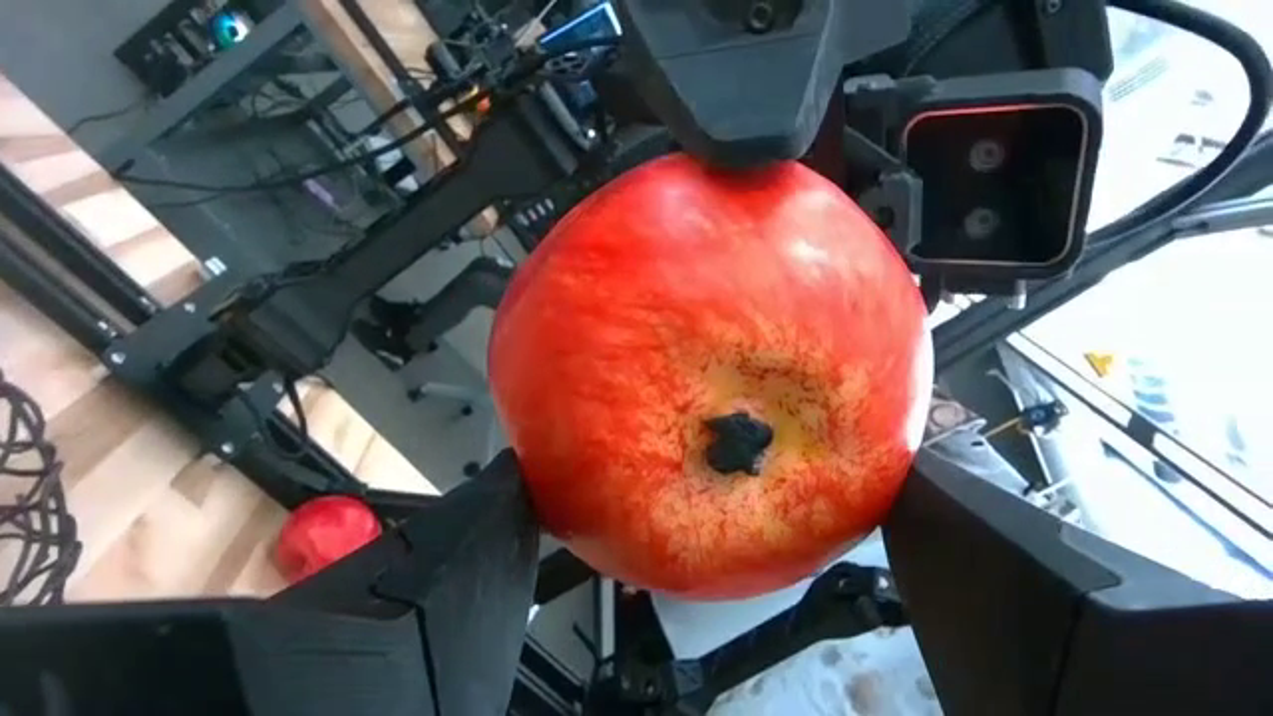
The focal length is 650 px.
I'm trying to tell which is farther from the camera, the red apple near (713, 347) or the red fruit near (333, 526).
The red fruit is further.
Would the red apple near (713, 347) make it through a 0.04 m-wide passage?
No
